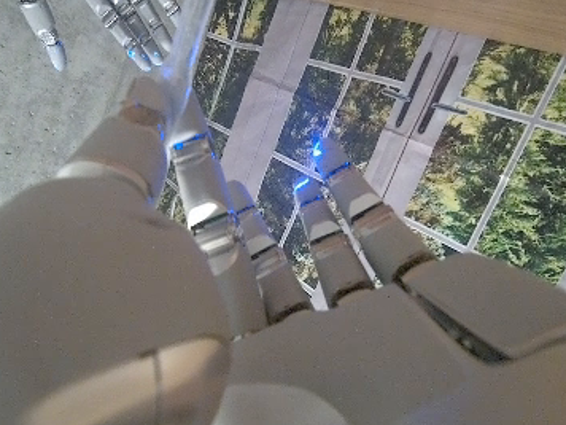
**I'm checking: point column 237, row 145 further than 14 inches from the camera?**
Yes

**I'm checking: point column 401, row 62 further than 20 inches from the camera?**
Yes

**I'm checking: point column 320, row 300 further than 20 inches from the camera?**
Yes

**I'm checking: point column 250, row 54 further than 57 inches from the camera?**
No

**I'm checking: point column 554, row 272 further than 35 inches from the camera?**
No

